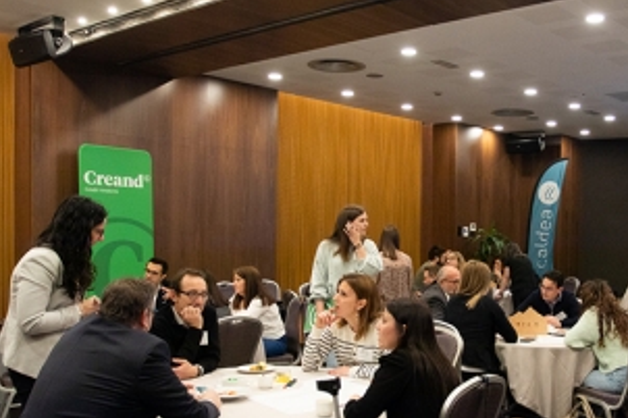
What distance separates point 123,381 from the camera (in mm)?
2687

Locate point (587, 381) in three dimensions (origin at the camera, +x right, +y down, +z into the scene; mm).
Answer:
(1859, 1175, 4763)

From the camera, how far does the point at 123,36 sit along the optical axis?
7.71m

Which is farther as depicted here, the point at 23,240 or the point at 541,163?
the point at 541,163

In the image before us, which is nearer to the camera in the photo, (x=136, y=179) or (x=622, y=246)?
(x=136, y=179)

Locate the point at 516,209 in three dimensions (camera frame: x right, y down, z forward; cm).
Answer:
(407, 0, 1446)

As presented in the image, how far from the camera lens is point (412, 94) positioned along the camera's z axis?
10976mm

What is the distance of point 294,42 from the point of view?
24.9 feet

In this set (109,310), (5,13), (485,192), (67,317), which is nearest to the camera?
(109,310)

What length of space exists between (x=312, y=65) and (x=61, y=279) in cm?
594

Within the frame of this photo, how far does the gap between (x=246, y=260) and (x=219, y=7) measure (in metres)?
4.11

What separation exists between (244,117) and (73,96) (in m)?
2.38

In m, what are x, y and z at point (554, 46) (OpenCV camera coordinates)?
(2.60, -1.75, 7.84)

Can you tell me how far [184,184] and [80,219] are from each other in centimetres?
565

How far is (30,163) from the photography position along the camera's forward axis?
8.25 meters

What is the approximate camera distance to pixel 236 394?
346 centimetres

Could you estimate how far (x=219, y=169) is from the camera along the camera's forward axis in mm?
9932

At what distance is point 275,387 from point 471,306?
180 centimetres

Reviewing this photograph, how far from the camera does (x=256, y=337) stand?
5.18m

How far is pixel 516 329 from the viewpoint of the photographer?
543cm

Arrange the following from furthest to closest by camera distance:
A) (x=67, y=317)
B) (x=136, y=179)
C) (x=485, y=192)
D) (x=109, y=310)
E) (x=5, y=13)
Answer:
(x=485, y=192)
(x=136, y=179)
(x=5, y=13)
(x=67, y=317)
(x=109, y=310)

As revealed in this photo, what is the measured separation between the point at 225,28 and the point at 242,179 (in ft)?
10.5

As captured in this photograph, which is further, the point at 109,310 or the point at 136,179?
the point at 136,179
